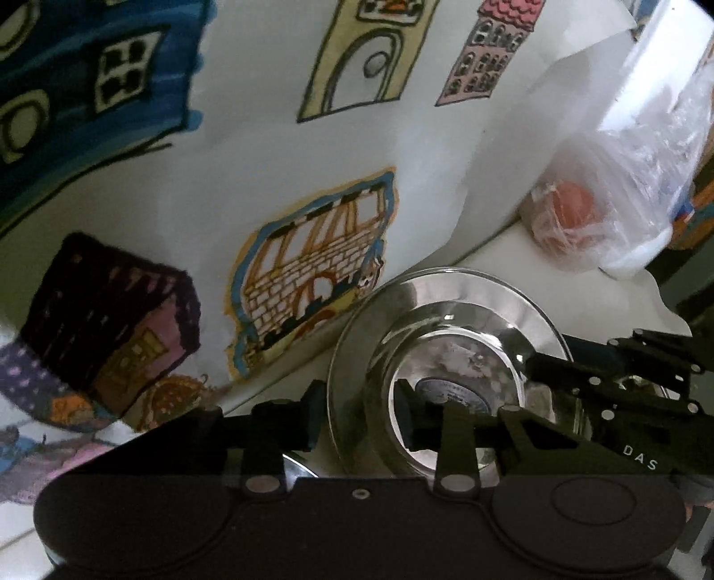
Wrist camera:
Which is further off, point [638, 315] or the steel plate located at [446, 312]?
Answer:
Point [638, 315].
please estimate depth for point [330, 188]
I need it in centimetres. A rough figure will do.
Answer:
~9 centimetres.
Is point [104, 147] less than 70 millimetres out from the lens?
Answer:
Yes.
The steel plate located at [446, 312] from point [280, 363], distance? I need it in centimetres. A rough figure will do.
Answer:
~10 centimetres.
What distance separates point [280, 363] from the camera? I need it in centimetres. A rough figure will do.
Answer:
~16 centimetres.
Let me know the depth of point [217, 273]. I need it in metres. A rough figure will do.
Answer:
~0.08 metres.
